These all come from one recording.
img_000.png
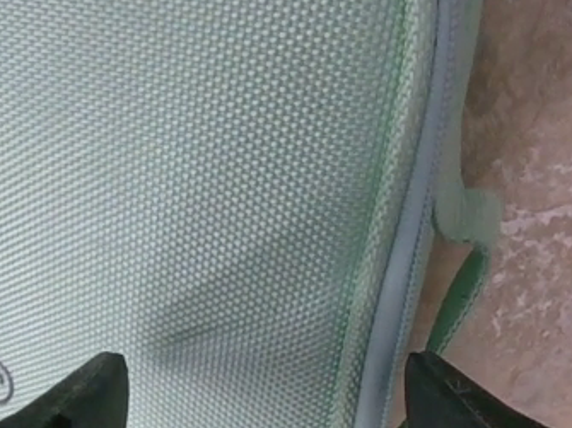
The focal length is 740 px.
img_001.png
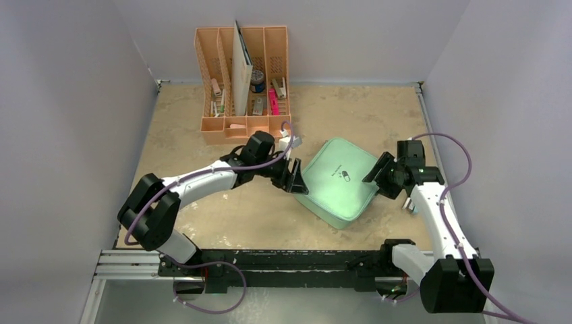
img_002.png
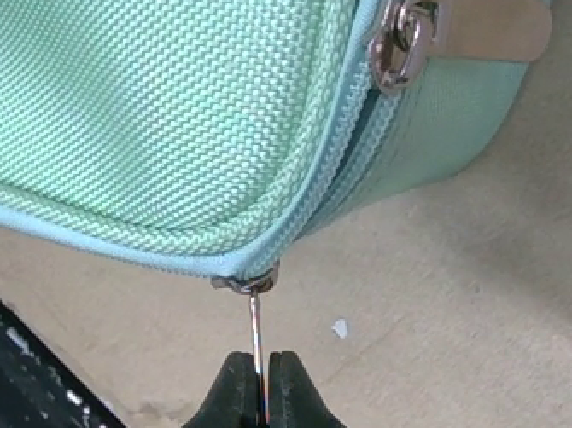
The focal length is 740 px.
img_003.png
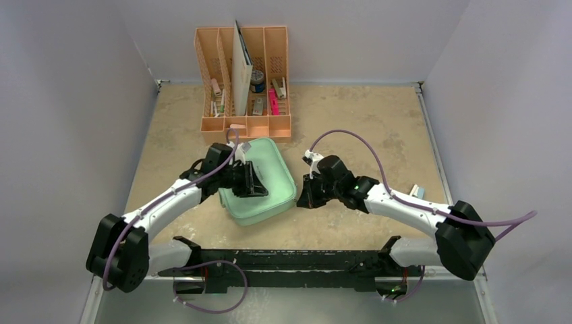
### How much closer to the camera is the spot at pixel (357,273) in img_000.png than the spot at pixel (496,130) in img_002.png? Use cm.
5.0 centimeters.

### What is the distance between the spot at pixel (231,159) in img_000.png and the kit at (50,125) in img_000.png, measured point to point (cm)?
Roughly 3.7 centimeters.

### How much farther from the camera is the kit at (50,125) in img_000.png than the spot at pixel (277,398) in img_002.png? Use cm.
3.0 centimeters.

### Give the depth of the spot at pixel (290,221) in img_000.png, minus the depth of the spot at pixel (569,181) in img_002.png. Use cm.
-5.1 centimeters.

